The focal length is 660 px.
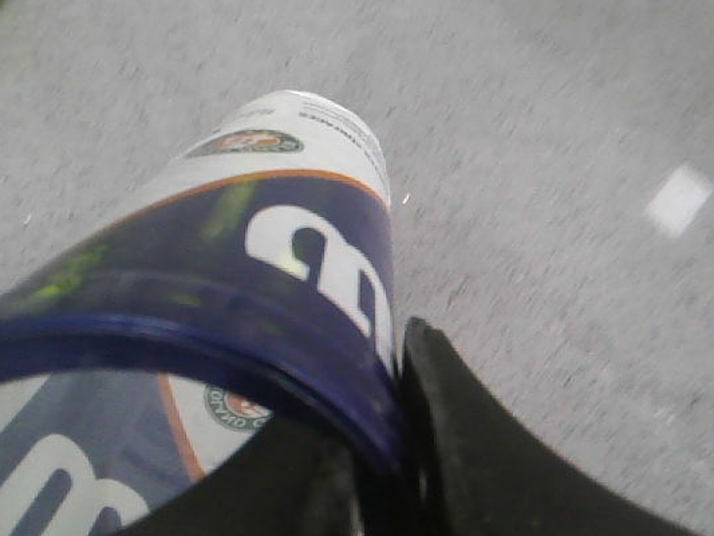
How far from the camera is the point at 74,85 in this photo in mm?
369

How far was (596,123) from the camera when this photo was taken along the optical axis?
0.43m

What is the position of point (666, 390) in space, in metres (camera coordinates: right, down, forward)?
(0.177, 0.070, 0.376)

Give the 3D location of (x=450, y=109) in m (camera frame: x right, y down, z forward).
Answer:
(0.060, -0.101, 0.410)

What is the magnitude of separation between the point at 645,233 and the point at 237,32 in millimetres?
282

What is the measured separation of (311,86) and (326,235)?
29.6 centimetres

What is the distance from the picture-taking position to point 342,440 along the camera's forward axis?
0.09 metres

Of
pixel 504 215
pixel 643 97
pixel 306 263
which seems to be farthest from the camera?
pixel 643 97

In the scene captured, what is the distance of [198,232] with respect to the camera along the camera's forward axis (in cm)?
10.5

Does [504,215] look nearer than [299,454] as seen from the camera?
No

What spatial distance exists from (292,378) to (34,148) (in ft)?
1.06

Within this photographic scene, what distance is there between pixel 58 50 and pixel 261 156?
11.50 inches

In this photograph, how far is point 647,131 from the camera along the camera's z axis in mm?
433

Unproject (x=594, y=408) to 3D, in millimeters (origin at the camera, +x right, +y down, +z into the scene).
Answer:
(131, 77, 365)

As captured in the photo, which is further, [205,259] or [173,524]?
[205,259]

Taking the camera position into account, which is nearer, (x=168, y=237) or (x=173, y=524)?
(x=173, y=524)

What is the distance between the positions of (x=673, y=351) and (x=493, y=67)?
8.25 inches

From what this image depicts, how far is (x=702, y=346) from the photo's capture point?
389 millimetres

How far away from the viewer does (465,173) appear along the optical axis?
0.40 metres

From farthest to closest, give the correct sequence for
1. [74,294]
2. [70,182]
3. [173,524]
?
[70,182] → [74,294] → [173,524]

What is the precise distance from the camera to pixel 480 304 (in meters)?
0.37

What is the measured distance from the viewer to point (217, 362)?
8.5 cm

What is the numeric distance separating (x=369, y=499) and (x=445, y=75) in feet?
1.20
